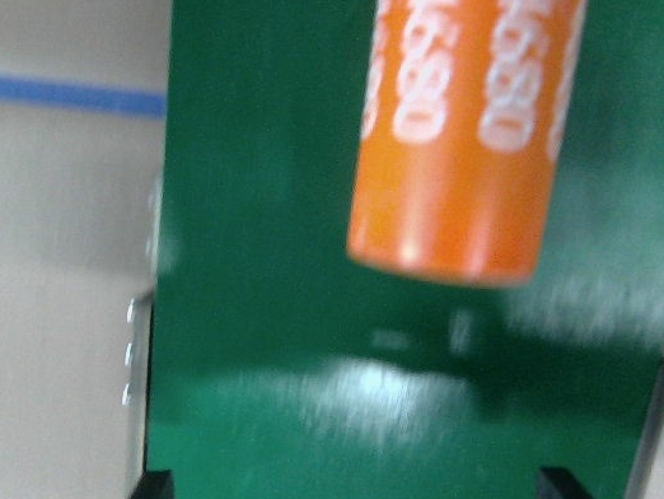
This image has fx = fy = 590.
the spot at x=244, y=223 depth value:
16.4 cm
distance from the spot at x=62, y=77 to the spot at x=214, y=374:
13.8 cm
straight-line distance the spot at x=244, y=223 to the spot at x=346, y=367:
5.1 cm
